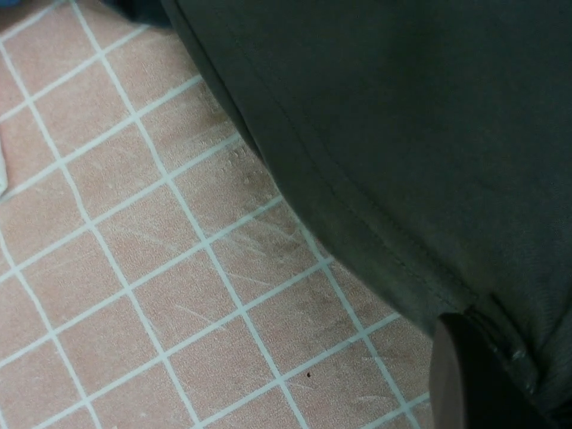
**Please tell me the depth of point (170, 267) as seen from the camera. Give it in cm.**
28.1 centimetres.

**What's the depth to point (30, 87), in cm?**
29.8 centimetres.

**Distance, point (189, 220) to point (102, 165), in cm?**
5.7 centimetres.

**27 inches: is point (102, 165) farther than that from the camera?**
No.

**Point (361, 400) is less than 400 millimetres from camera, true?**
Yes.

